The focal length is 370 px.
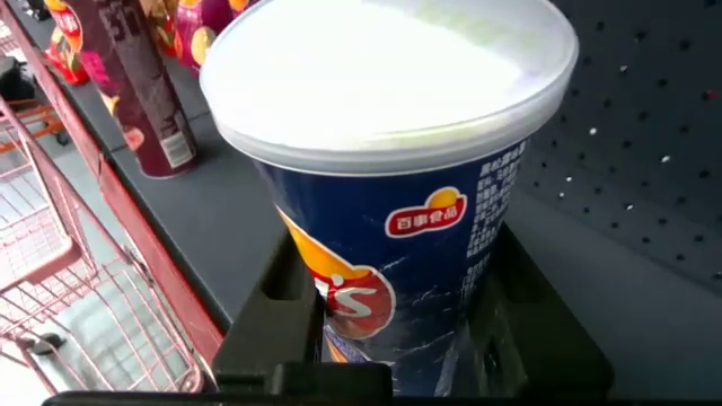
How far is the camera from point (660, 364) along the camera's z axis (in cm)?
25.7

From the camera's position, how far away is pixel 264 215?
0.35m

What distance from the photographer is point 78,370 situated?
1.12m

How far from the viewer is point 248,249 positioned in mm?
323

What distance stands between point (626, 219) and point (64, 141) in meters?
2.59

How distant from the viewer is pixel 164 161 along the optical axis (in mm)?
384

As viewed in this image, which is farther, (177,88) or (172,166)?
(177,88)

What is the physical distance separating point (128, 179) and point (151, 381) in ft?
3.15

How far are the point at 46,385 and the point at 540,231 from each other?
1.33 meters

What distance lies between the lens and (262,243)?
32.8cm

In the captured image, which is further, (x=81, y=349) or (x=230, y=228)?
(x=81, y=349)

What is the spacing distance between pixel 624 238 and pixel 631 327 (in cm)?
8.3

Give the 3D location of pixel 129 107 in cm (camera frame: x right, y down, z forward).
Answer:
(-21.2, -8.5, 33.8)

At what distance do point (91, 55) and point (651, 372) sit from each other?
473mm

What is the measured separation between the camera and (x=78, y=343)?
1.19 meters

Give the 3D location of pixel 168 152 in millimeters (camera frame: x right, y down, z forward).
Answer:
(-199, -49, 381)

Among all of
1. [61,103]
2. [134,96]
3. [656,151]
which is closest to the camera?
[656,151]

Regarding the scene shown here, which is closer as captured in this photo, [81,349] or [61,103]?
[61,103]

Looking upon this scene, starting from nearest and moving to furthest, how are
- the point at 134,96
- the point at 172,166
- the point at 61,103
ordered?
the point at 134,96
the point at 172,166
the point at 61,103

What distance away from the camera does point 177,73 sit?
58.5 cm

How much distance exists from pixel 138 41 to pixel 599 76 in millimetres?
372

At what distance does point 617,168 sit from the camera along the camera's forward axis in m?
0.31

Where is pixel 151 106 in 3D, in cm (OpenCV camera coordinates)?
(-19.7, -8.8, 34.7)
